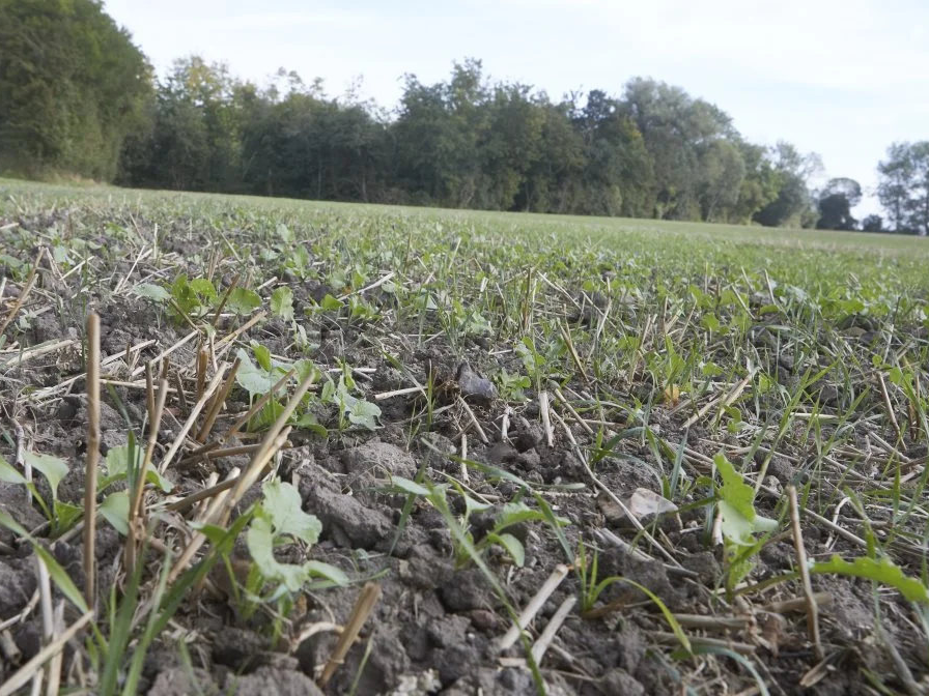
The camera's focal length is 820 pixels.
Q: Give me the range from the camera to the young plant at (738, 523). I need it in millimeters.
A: 467 millimeters
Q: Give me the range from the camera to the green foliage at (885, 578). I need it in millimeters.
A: 416 millimeters
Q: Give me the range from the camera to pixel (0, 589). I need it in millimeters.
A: 416 millimeters
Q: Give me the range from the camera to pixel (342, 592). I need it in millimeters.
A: 443 millimeters
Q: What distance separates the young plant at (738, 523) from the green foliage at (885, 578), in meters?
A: 0.075 meters
